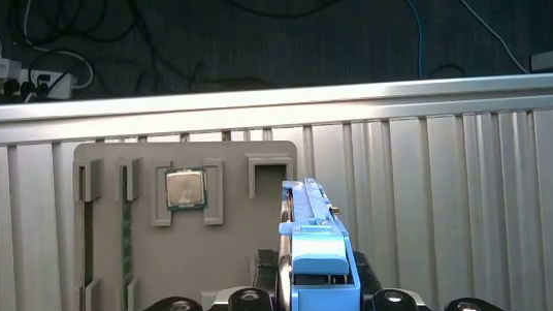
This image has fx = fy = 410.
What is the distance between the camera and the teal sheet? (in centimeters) not in view
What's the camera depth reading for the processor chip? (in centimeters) ~37.4 centimeters
